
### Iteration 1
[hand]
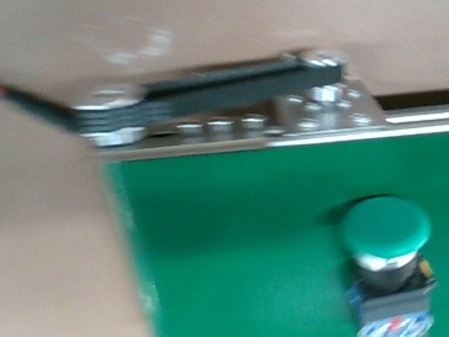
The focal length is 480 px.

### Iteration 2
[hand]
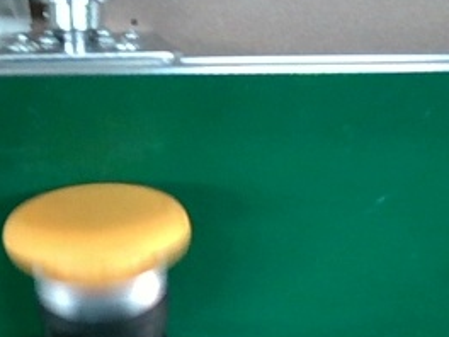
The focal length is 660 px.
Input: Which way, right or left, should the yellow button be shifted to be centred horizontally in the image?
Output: Right.
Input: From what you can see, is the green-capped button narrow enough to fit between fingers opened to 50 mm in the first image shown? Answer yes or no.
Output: Yes.
